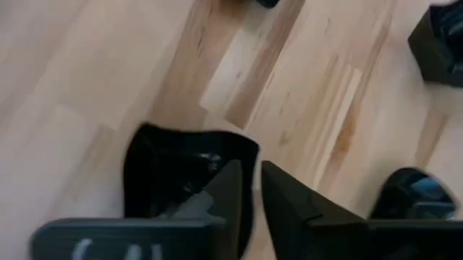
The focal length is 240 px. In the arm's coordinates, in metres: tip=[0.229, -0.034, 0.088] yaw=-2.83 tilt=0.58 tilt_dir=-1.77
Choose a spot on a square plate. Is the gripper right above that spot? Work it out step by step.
Square plate: at (184, 170)
Going straight down, the gripper lands at: (213, 170)
Error right in the picture ≈ -0.025 m
Error up in the picture ≈ 0.001 m
Picture right, in the arm's axes = (cos(yaw), sin(yaw)) = (cos(-2.83), sin(-2.83)) = (-0.952, -0.307)
Picture up, in the arm's axes = (-sin(yaw), cos(yaw)) = (0.307, -0.952)
Move = error right × picture right + error up × picture up = -0.025 × (-0.952, -0.307) + 0.001 × (0.307, -0.952) = (0.024, 0.007) m
Goal = tip + move = (0.229, -0.034) + (0.024, 0.007) = (0.253, -0.027) m
Distance to move = √(0.024² + 0.007²) = 0.025 m
Lined up (within 0.02 m)? 0.025 ≥ 0.02, so no
